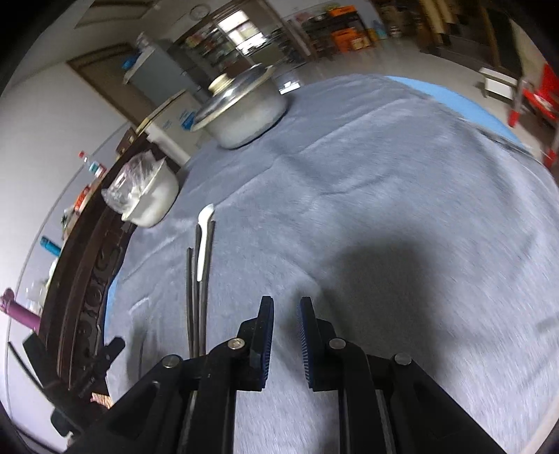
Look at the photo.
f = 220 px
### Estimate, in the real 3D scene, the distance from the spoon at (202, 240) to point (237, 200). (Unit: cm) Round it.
7 cm

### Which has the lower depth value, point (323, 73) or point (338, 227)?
point (338, 227)

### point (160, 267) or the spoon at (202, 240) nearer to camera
the spoon at (202, 240)

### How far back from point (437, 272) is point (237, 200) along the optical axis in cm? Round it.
18 cm

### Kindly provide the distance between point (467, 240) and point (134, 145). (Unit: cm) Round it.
102 cm

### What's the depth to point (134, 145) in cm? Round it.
66 cm

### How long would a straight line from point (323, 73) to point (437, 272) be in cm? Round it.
316 cm

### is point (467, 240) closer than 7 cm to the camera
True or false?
false

